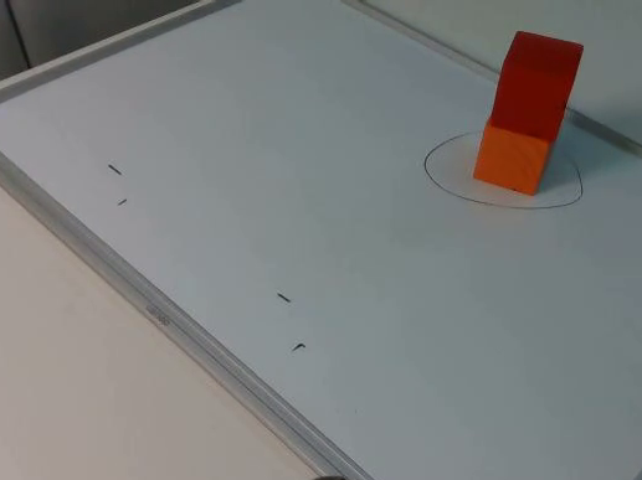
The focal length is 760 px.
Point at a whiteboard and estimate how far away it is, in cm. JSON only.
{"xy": [359, 248], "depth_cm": 53.8}
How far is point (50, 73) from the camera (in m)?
0.66
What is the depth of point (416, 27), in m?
0.76
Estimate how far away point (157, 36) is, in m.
0.71
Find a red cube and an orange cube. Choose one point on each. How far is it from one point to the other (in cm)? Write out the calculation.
Red cube: at (539, 84), depth: about 52.3 cm
Orange cube: at (514, 156), depth: about 56.5 cm
Difference in the image plane: about 4.2 cm
Depth difference = 56.5 - 52.3 = 4.2 cm
Total distance = sqrt(difference in the image plane^2 + depth difference^2) = sqrt(4.2^2 + 4.2^2) = 5.9 cm
